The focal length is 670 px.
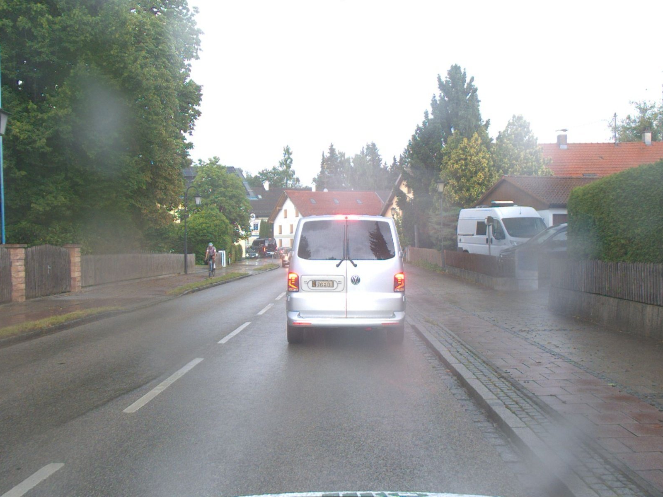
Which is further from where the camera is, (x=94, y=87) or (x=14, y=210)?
(x=94, y=87)

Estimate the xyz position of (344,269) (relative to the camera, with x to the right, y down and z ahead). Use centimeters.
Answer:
(20, 29, 981)

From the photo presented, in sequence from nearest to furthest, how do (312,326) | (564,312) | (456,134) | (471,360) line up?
(471,360) < (312,326) < (564,312) < (456,134)

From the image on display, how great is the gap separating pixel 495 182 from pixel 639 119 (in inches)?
1867

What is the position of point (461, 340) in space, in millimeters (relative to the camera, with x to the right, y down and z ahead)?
(1971, 1324, 10112)

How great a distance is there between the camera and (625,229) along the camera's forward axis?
428 inches

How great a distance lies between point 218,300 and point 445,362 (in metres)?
11.7

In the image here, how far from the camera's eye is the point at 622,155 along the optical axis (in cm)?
4281

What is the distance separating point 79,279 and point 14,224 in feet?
8.09

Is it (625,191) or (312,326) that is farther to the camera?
(625,191)

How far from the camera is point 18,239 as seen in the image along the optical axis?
20.4 metres

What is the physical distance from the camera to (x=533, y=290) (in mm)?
20207

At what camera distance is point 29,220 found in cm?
2064

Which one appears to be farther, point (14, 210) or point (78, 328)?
point (14, 210)

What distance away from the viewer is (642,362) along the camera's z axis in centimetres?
787

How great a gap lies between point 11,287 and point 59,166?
5056 mm

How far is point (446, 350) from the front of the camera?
30.7ft

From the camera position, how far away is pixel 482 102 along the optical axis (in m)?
35.7

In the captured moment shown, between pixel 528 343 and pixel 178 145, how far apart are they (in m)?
20.3

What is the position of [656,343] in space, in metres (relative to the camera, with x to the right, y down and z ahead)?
(4.47, 1.25, 9.15)

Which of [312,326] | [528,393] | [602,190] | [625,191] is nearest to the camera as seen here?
[528,393]

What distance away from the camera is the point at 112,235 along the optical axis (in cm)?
2642

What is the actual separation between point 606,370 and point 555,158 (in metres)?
37.6
